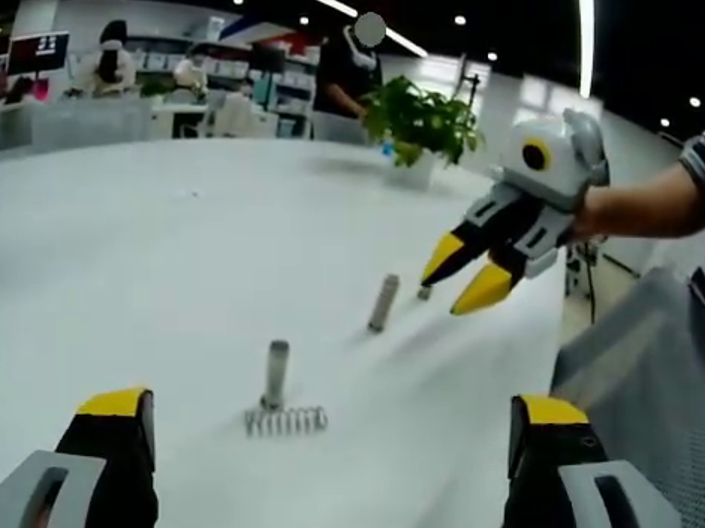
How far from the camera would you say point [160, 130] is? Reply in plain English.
I'd say 214.3 centimeters.
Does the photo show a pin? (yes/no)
yes
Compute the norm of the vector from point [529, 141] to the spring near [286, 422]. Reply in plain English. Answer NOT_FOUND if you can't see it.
27.1 centimeters or so.
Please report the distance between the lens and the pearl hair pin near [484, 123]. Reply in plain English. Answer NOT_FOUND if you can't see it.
NOT_FOUND
